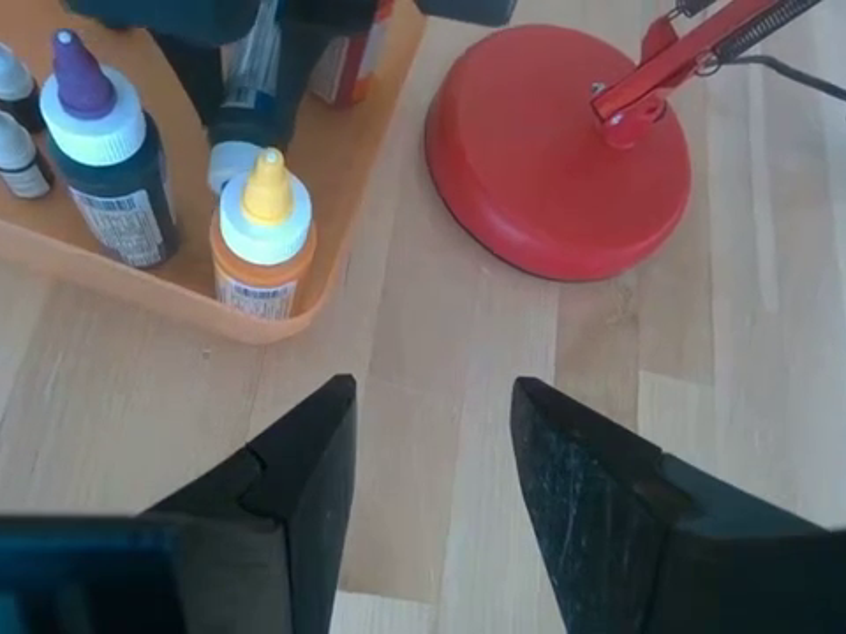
Measured across, the purple cap comes to 13 millimetres.
In this image, the depth of the purple cap is roughly 162 millimetres.
